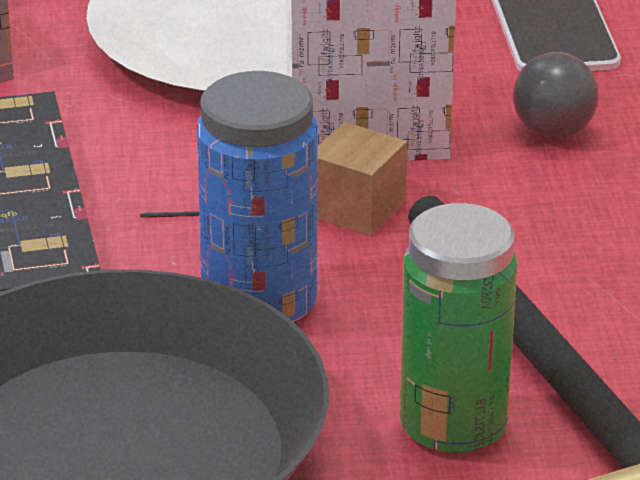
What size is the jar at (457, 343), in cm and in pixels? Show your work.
Physical size ≈ 14.2 cm
Edge pixels: (455, 452), (461, 203)
Apparent size = √((461 − 455)² + (452 − 203)²) = 249 px
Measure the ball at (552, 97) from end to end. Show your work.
Physical size ≈ 5.6 cm
Edge pixels: (525, 125), (585, 65)
Apparent size = √((585 − 525)² + (125 − 65)²) = 85 px
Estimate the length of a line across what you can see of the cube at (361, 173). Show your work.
Physical size ≈ 6.8 cm
Edge pixels: (360, 232), (363, 128)
Apparent size = √((363 − 360)² + (232 − 128)²) = 104 px
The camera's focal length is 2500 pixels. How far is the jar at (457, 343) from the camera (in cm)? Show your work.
Depth = focal length × physical size / apparent size = 2500 × 14.2 / 249 = 142.6 cm
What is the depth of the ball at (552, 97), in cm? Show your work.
Depth = focal length × physical size / apparent size = 2500 × 5.6 / 85 = 164.7 cm
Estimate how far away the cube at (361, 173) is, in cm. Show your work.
Depth = focal length × physical size / apparent size = 2500 × 6.8 / 104 = 163.5 cm
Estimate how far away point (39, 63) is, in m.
1.77
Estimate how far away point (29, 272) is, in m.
1.51
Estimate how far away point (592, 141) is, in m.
1.69
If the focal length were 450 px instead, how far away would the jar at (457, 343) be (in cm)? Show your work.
Depth = focal length × physical size / apparent size = 450 × 14.2 / 249 = 25.7 cm
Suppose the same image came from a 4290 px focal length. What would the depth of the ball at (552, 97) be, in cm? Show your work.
Depth = focal length × physical size / apparent size = 4290 × 5.6 / 85 = 282.6 cm
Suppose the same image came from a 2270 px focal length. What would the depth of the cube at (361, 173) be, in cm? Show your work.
Depth = focal length × physical size / apparent size = 2270 × 6.8 / 104 = 148.4 cm
